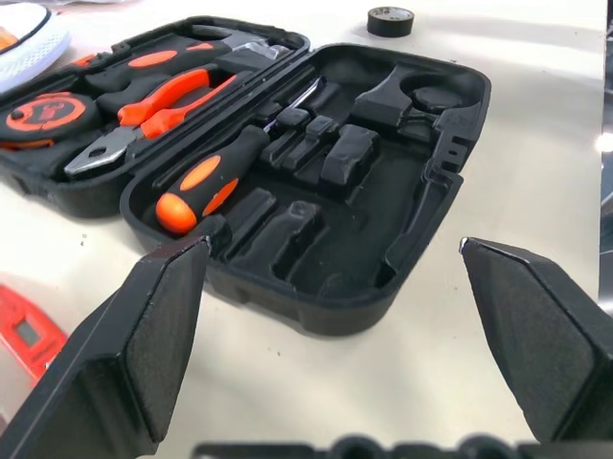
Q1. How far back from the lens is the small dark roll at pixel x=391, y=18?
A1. Approximately 39.8 cm.

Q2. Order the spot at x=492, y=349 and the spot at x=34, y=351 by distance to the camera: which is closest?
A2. It's the spot at x=492, y=349.

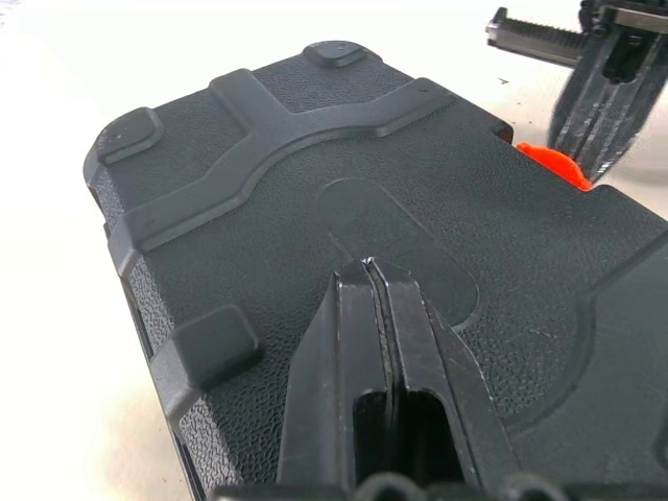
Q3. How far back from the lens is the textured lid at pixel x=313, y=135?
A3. Approximately 14.7 cm.

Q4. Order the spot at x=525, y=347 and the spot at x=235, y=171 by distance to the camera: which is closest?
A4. It's the spot at x=525, y=347.

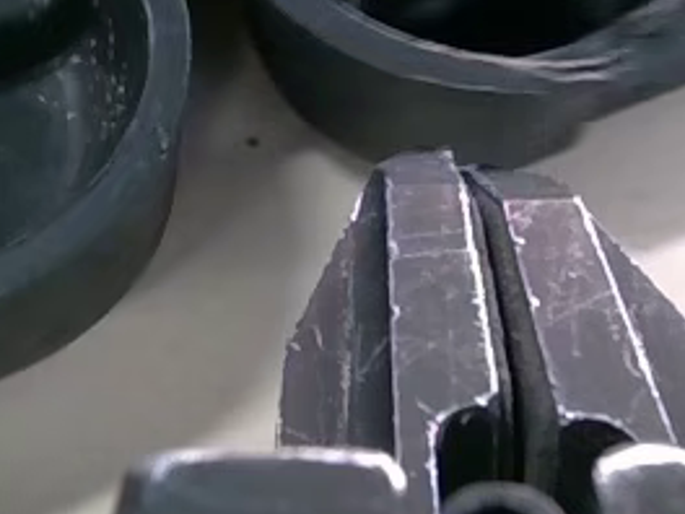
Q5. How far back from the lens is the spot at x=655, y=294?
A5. Approximately 7.5 cm.

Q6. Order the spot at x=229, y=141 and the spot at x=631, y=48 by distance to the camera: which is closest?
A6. It's the spot at x=631, y=48.

